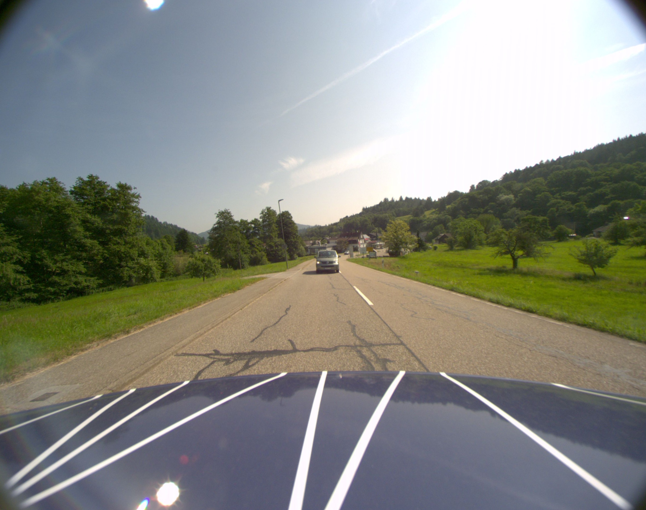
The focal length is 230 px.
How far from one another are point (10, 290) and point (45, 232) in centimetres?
870

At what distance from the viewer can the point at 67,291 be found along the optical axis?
33.5 metres

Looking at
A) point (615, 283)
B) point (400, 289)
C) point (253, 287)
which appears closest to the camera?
point (400, 289)

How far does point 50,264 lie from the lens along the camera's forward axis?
3254 centimetres

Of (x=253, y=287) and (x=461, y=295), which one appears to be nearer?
(x=461, y=295)

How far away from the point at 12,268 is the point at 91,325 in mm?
41582

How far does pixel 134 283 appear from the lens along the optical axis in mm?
42415

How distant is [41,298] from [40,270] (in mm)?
4058

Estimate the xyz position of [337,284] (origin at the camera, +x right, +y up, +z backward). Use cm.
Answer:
(79, -164, -1250)

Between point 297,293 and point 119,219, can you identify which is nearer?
point 297,293

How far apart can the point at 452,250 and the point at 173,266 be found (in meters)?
81.6

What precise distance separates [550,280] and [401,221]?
40.2 m

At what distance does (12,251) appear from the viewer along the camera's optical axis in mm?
31069

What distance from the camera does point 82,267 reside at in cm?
3479

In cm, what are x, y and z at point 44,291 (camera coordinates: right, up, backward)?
(-3870, -505, -3232)

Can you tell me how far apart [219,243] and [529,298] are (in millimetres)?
64612

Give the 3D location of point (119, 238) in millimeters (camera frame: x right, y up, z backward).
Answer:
(-35138, 2794, -40238)

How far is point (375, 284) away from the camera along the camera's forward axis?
12822 mm

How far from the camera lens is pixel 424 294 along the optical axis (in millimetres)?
9552

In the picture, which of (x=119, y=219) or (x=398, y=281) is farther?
(x=119, y=219)

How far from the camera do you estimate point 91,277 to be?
3749 cm

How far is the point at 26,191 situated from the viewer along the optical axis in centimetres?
3304

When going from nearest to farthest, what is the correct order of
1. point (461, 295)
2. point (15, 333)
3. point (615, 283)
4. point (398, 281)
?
1. point (15, 333)
2. point (461, 295)
3. point (398, 281)
4. point (615, 283)
